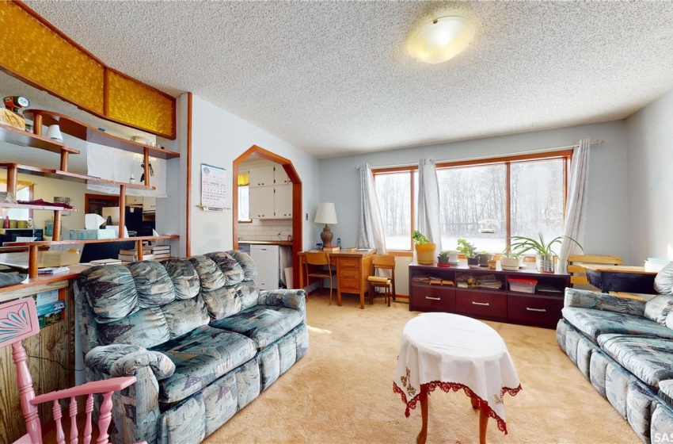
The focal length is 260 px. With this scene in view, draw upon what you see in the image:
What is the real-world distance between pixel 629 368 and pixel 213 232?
3419mm

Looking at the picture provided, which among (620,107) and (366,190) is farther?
(366,190)

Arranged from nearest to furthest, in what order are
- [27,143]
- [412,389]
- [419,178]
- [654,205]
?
[412,389]
[27,143]
[654,205]
[419,178]

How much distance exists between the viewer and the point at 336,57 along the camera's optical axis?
6.46 feet

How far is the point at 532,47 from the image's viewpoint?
1848mm

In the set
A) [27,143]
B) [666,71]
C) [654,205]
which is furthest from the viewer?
[654,205]

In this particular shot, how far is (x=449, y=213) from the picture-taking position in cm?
411

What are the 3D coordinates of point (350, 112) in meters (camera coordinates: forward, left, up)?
(2.95, -0.16, 1.23)

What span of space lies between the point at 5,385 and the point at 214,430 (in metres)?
1.14

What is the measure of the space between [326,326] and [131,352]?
6.86ft

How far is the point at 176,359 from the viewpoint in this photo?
1.60 meters

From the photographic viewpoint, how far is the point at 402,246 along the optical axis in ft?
14.7

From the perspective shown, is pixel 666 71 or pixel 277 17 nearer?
pixel 277 17

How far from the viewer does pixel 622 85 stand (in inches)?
92.4

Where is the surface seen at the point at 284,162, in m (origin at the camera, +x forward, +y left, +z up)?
(4.03, 0.80, 0.90)

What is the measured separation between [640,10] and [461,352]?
2213 millimetres

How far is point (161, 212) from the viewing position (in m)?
2.71

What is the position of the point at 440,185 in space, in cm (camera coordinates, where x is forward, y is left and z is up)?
(416, -165, 58)

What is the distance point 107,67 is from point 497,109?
3.68 metres

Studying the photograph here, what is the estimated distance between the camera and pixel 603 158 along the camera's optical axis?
10.7 feet

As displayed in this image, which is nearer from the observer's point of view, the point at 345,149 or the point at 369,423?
the point at 369,423

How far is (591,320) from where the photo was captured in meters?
2.07

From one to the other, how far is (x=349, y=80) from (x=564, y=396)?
292cm
